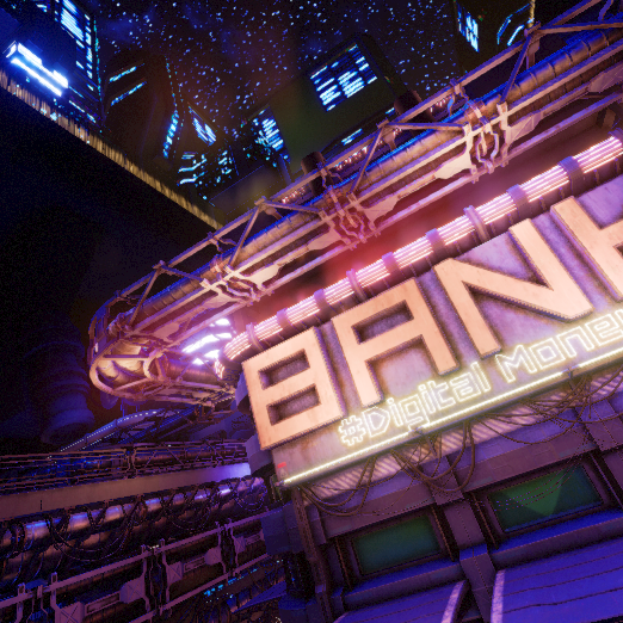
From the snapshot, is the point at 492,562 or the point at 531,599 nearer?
the point at 531,599

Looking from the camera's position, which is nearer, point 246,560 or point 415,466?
point 415,466

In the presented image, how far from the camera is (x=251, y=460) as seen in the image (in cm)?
1685

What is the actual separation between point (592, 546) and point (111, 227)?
249ft

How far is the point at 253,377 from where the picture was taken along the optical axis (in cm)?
1491

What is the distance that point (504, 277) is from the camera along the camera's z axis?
1161 cm

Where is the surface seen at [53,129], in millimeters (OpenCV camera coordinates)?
(-40605, -28893, 60034)

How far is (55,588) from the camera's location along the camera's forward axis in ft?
48.5

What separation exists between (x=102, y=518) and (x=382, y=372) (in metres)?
12.9

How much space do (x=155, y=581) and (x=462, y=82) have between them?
23970mm

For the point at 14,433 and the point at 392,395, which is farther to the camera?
the point at 14,433

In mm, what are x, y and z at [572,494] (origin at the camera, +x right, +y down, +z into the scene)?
(7844, 5448, 11545)

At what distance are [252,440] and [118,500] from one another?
5980 mm

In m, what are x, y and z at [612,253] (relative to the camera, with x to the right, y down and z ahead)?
(8.57, -1.67, 10.42)

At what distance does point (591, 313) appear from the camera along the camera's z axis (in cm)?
1074

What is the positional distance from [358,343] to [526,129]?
876 centimetres

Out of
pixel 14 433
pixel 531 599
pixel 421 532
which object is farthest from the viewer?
pixel 14 433

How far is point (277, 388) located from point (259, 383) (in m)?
0.82

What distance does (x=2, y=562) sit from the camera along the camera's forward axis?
1395 centimetres

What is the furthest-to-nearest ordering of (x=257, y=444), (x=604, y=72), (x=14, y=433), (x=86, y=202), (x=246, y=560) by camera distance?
1. (x=86, y=202)
2. (x=14, y=433)
3. (x=246, y=560)
4. (x=257, y=444)
5. (x=604, y=72)

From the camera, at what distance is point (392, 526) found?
13.6 metres

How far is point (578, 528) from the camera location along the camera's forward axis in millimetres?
10815

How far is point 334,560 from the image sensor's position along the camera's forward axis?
45.8ft
